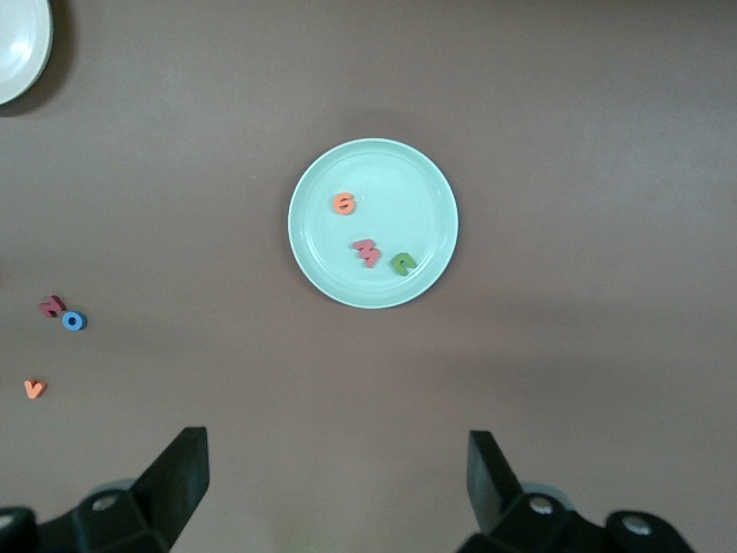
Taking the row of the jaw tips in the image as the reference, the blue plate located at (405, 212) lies above it.
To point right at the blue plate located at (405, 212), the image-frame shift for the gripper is up.
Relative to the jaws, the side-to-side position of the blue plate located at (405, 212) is 5.6 centimetres to the right.
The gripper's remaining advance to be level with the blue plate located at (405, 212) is 38.5 centimetres.
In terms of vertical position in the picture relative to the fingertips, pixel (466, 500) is further down.
